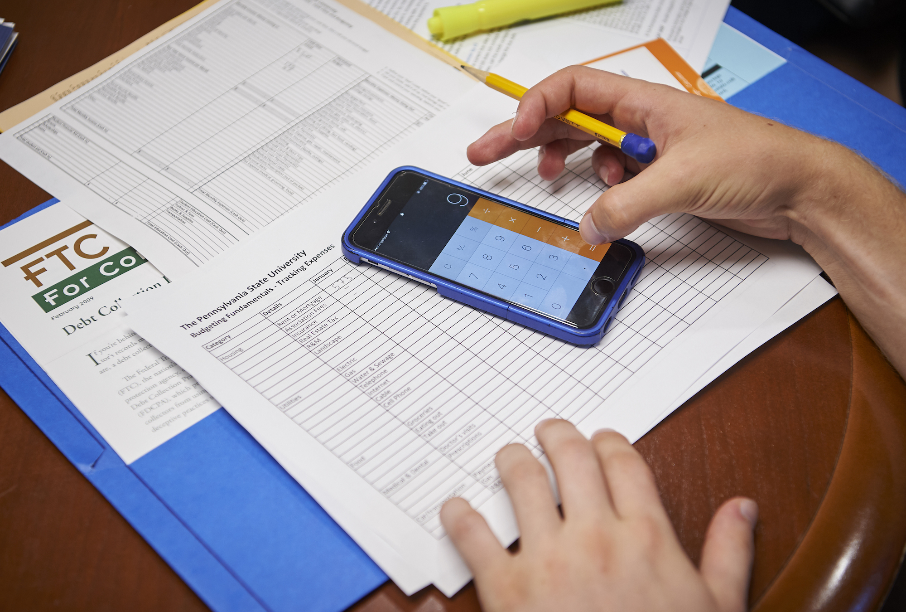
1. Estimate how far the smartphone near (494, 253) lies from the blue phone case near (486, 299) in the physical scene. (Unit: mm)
Approximately 28 millimetres.
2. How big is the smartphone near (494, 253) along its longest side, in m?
0.130 metres, roughly.
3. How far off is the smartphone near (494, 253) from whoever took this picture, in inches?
The camera is 13.1 inches from the smartphone near (494, 253).
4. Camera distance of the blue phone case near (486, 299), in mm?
About 316 millimetres.
